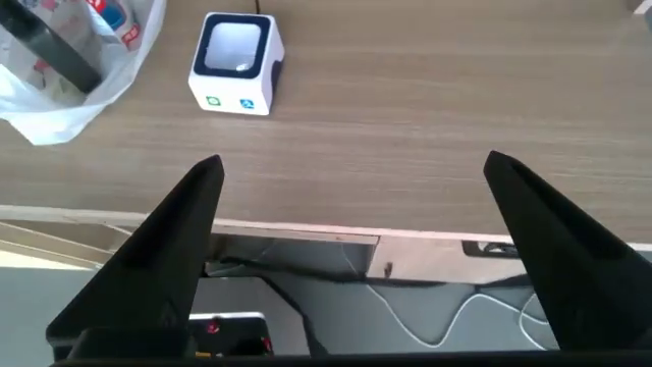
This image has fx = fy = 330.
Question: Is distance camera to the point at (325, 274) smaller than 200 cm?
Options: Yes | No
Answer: Yes

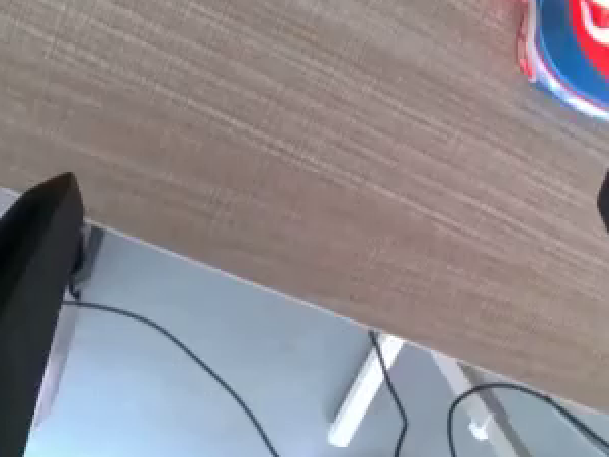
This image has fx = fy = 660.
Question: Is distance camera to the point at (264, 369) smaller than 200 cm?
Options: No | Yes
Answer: Yes

